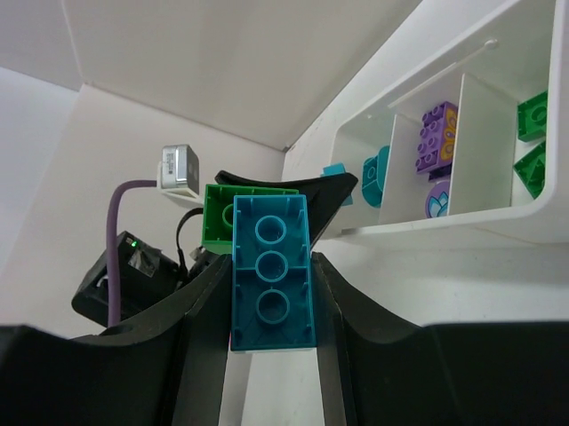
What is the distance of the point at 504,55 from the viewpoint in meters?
0.247

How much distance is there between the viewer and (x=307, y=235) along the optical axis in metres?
0.143

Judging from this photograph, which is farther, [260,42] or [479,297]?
[260,42]

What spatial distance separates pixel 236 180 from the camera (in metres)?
0.289

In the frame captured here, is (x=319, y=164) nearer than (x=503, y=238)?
No

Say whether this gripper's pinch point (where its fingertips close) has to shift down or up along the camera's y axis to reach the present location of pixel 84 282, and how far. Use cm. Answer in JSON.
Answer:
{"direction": "down", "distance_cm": 3.2}

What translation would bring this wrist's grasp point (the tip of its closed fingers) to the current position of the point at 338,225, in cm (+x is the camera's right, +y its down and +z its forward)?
(6.5, -0.7, 25.8)

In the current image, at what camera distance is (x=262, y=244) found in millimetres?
140

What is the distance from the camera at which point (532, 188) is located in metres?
0.246

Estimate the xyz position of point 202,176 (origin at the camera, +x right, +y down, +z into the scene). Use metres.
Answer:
(-0.221, -0.104, 0.926)

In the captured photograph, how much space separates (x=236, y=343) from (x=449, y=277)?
0.856 ft

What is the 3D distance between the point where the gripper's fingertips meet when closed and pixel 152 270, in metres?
0.161

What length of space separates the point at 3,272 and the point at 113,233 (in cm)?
64.2

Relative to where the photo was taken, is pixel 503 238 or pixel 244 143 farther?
pixel 244 143

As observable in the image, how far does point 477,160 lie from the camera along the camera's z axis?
266 mm

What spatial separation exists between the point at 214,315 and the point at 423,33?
504mm

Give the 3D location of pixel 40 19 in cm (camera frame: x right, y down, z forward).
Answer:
(-48.9, -39.0, 69.1)

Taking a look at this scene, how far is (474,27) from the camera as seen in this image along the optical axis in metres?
0.237

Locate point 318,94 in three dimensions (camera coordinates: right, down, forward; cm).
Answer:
(7.1, -26.3, 76.0)

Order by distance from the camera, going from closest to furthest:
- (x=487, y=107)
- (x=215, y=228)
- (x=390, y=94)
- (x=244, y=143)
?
(x=215, y=228)
(x=487, y=107)
(x=390, y=94)
(x=244, y=143)

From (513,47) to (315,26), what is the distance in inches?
16.60

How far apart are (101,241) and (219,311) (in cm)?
80.2

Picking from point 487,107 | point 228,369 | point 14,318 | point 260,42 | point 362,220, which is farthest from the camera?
point 228,369

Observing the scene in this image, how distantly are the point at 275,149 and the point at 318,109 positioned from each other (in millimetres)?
249

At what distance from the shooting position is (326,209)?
301mm

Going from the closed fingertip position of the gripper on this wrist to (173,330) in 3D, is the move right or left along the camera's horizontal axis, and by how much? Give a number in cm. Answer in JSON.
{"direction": "left", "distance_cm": 1.8}

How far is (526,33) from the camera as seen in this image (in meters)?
0.226
